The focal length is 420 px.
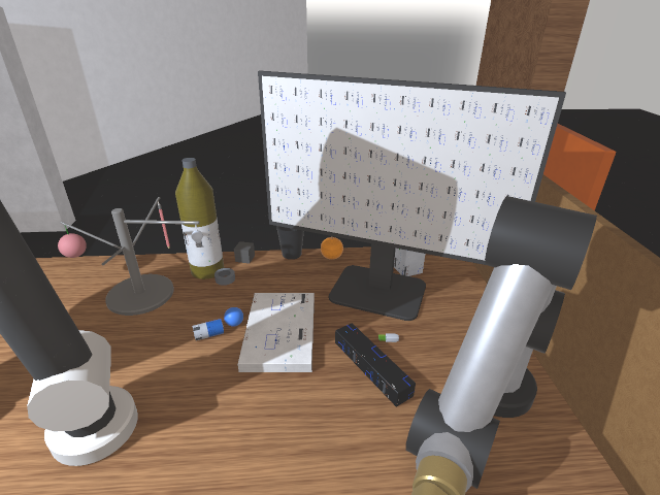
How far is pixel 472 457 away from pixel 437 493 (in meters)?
0.083

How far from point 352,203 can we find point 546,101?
16.79 inches

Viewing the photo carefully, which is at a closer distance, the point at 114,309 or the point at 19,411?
the point at 19,411

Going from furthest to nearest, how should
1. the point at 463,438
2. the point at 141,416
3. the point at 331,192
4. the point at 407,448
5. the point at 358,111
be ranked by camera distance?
the point at 331,192, the point at 358,111, the point at 141,416, the point at 407,448, the point at 463,438

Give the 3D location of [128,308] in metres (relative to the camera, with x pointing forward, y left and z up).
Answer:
(0.976, 0.470, -0.143)

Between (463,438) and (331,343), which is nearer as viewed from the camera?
(463,438)

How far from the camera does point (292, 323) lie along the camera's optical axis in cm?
92.2

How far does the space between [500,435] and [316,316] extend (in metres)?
0.448

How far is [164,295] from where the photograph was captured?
102.0 centimetres

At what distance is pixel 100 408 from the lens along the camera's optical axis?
2.086 feet

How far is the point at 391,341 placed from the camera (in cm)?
90.7

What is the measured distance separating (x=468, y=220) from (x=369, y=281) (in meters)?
0.298

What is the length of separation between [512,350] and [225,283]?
28.53 inches

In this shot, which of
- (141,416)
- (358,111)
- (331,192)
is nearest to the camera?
(141,416)

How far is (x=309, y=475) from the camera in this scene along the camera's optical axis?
0.655 meters

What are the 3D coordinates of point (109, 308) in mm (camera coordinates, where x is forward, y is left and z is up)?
(984, 517, -144)

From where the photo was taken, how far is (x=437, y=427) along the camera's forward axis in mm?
619

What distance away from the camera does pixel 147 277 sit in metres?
1.083

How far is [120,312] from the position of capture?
3.190 feet

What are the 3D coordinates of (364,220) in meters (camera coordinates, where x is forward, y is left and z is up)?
(0.968, -0.080, 0.063)

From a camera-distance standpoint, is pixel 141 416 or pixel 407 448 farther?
pixel 141 416

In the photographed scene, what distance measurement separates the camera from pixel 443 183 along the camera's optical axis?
2.823ft

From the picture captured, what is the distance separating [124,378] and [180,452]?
0.218 meters
